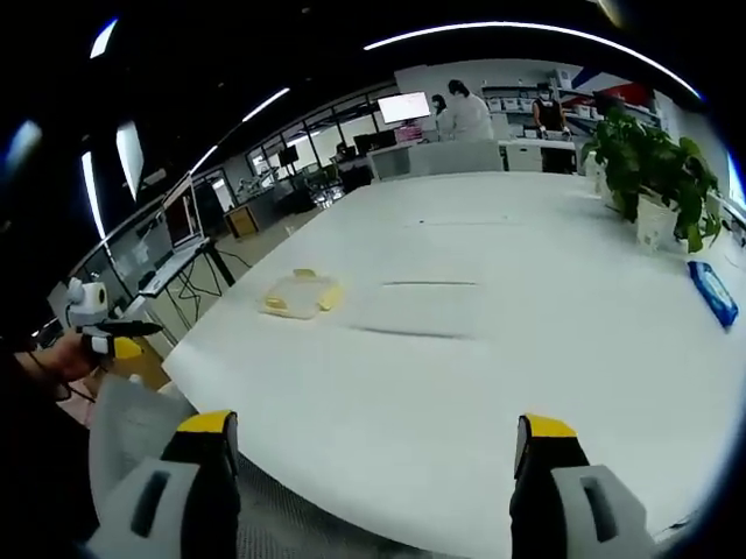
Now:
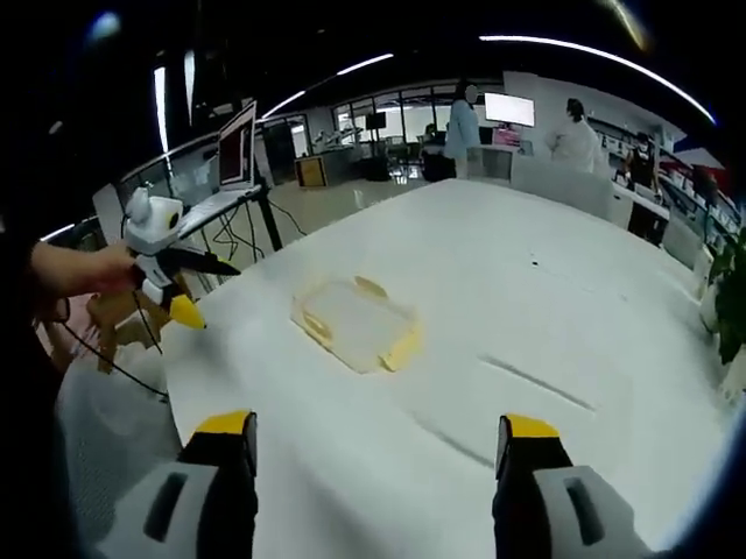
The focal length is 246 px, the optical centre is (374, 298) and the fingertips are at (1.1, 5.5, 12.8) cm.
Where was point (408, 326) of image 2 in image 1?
[332, 283]
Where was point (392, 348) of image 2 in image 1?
[324, 296]
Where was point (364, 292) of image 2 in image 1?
[300, 279]
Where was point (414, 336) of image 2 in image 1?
[338, 287]
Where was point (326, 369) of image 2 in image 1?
[286, 325]
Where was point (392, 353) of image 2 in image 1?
[324, 299]
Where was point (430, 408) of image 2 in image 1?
[355, 318]
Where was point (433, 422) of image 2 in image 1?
[358, 324]
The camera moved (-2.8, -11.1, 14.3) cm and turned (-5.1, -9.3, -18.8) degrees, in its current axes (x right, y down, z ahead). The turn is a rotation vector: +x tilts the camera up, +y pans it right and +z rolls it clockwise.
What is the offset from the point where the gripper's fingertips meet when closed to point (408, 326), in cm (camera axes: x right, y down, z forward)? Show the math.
In image 1: (332, 283)
Lens distortion: small
With the camera's turn undone = (332, 283) rotated by (5.1, 9.3, 18.8) degrees = (382, 255)
Parallax in y = 255 - 326 = -71 px
Pixels from centre = 255 - 298 = -43 px
Depth = (focal length * move down - pixels from centre * move ahead) / parallax = (246 * (-11.1) - (-43) * 14.3) / (-71) = (-2730.6 - (-614.9)) / (-71) = -2115.7 / (-71) = 29.8 cm
Right of the camera = (x - centre x) * depth / focal length = (408 - 374) * 29.8 / 246 = 4.1 cm
Down from the camera = (y - centre y) * depth / focal length = (326 - 298) * 29.8 / 246 = 3.4 cm
From the fingertips = (right, down, depth) - fingertips = (4.1, 3.4, 29.8) - (1.1, 5.5, 12.8) = (3.0, -2.1, 17.0) cm
Between the fingers? no
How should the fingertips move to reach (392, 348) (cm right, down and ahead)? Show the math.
In image 1: (324, 296)
Lens distortion: small
With the camera's turn undone = (324, 296) rotated by (5.1, 9.3, 18.8) degrees = (371, 265)
Parallax in y = 265 - 348 = -83 px
Pixels from centre = 265 - 298 = -33 px
Depth = (focal length * move down - pixels from centre * move ahead) / parallax = (246 * (-11.1) - (-33) * 14.3) / (-83) = (-2730.6 - (-471.9)) / (-83) = -2258.7 / (-83) = 27.2 cm
Right of the camera: about 1.9 cm
Down from the camera: about 5.7 cm
From the fingertips = (right, down, depth) - fingertips = (1.9, 5.7, 27.2) - (1.1, 5.5, 12.8) = (0.8, 0.2, 14.4) cm
Between the fingers? no
